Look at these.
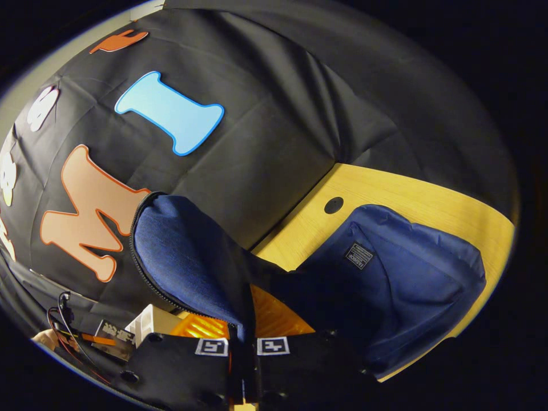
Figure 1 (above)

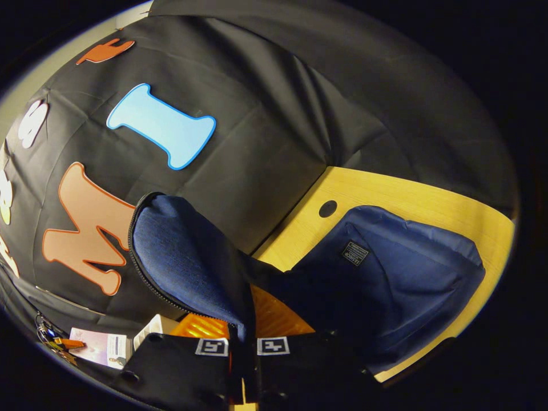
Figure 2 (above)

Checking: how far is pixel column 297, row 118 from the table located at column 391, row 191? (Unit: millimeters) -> 337
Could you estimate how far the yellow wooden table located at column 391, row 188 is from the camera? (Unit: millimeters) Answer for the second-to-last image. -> 375
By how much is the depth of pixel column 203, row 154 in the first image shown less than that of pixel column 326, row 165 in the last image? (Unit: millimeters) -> 190
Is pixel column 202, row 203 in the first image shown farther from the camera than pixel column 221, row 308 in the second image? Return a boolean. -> true
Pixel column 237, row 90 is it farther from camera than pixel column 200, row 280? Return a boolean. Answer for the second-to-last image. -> true
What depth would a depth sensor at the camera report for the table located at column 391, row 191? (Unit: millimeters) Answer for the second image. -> 377
